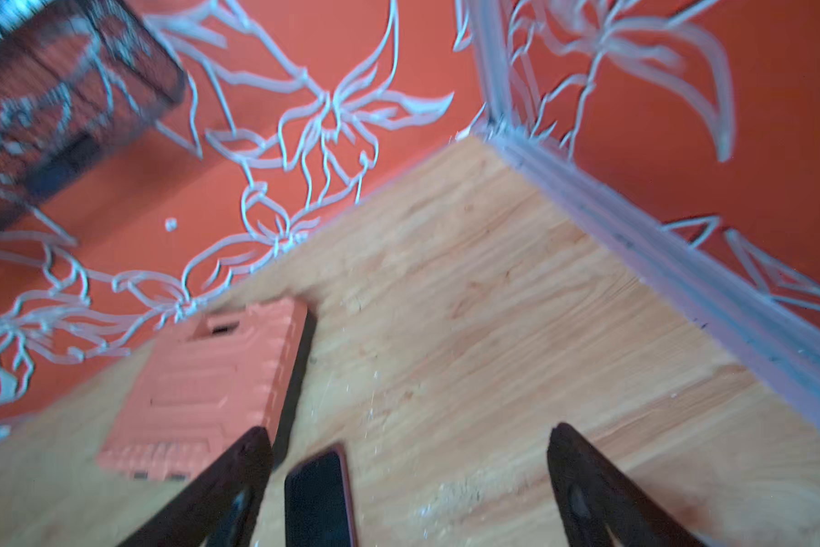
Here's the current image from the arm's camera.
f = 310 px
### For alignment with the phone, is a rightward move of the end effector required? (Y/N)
N

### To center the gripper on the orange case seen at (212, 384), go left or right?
Left

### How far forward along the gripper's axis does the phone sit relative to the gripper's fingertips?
4.2 in

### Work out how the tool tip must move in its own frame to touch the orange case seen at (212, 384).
Left by 9.6 in / down by 7.8 in / forward by 8.2 in

